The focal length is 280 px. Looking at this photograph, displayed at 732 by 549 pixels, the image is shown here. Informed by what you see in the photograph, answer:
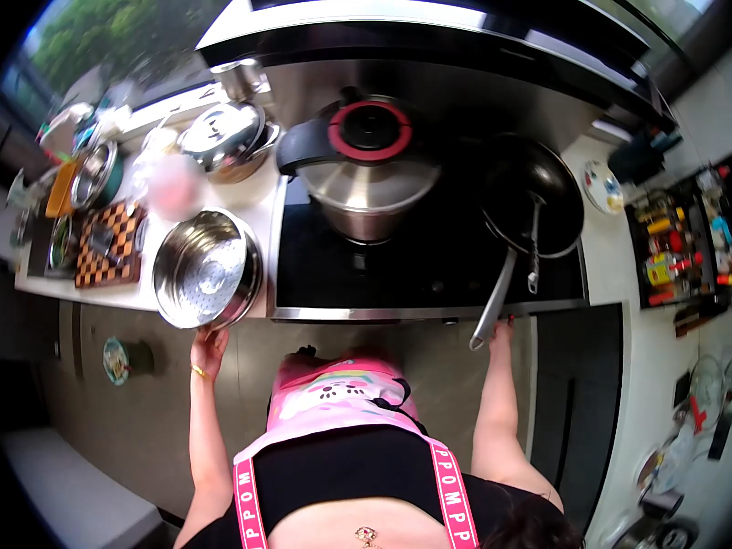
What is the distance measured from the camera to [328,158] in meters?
0.406

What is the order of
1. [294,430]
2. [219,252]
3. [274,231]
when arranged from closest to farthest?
[294,430] < [219,252] < [274,231]

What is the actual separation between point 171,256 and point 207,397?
0.306 metres

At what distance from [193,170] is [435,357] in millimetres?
1132

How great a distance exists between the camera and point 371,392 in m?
0.475

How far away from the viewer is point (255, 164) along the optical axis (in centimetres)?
64.1

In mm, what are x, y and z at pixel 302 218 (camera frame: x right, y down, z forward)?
(-157, -136, 673)

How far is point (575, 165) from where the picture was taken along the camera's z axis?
673 millimetres

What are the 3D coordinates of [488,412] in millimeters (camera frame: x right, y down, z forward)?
(206, 243, 413)

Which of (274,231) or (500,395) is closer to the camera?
(500,395)

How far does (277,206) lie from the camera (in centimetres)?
67.0

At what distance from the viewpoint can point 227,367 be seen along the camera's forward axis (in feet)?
4.098

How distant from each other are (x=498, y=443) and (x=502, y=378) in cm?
19.4

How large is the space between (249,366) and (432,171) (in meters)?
1.230

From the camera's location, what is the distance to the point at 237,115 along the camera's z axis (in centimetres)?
57.5

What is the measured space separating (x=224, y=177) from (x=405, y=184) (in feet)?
1.568

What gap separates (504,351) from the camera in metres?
0.520

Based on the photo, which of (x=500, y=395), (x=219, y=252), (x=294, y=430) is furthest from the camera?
(x=219, y=252)

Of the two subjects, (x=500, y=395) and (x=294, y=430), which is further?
(x=500, y=395)

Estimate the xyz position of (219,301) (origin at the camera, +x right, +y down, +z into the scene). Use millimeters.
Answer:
(-303, 57, 521)

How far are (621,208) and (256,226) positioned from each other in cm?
113.1

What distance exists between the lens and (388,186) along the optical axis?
46.1cm
